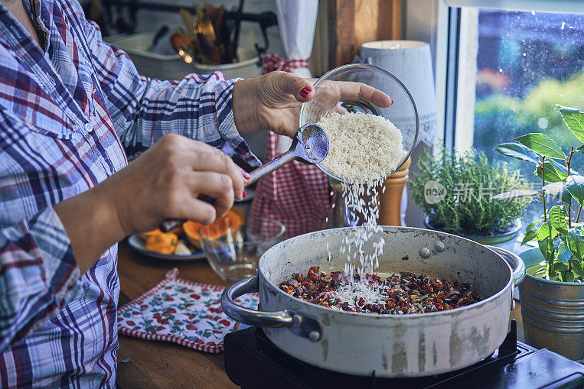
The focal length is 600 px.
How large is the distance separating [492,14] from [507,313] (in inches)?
37.1

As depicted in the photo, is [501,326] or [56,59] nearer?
[501,326]

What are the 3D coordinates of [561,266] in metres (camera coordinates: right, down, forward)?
(0.45, 0.12, 1.02)

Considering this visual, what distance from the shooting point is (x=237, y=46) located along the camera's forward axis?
222cm

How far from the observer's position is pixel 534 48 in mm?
1376

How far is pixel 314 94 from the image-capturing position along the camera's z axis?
105 centimetres

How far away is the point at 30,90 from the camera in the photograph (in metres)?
0.79

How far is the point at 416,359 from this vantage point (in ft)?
2.31

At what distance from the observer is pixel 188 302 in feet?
4.30

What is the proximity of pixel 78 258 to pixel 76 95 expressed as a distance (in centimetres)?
33

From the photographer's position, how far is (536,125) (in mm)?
1400

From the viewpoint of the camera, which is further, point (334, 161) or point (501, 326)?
point (334, 161)

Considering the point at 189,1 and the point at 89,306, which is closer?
the point at 89,306

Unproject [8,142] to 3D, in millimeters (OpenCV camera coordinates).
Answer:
(-343, -63, 724)

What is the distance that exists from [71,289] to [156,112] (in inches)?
22.2

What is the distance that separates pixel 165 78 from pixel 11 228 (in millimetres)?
1439

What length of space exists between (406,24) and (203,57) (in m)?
0.67

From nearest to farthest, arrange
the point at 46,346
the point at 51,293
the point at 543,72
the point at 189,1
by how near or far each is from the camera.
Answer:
the point at 51,293, the point at 46,346, the point at 543,72, the point at 189,1

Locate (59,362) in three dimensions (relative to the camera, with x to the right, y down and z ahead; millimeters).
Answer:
(-309, 223, 798)

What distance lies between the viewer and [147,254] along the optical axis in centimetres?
155

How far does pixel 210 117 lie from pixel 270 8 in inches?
42.6

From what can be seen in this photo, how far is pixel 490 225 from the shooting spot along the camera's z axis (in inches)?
48.8

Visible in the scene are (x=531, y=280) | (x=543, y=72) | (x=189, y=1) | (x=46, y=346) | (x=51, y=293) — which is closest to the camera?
(x=51, y=293)
